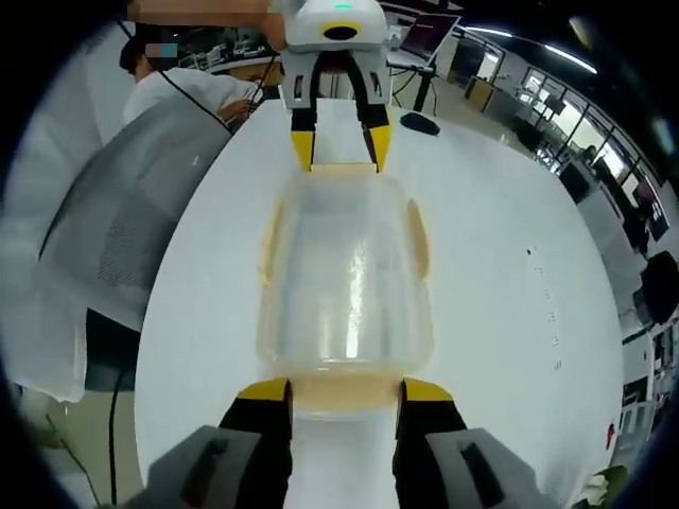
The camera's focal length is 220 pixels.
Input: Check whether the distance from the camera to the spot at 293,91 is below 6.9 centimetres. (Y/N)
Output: N
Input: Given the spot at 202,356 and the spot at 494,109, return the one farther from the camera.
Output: The spot at 494,109
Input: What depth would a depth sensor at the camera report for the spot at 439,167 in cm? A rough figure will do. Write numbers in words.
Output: Thirty-eight centimetres
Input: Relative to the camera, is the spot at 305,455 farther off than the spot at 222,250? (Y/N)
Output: N
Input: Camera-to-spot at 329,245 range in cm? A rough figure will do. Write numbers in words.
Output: Twenty-three centimetres
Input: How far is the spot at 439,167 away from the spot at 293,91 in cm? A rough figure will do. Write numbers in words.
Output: Thirty-four centimetres
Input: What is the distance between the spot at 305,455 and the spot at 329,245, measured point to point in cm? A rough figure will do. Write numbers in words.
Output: Twenty-two centimetres
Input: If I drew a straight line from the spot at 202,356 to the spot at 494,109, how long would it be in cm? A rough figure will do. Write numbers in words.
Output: Five hundred centimetres
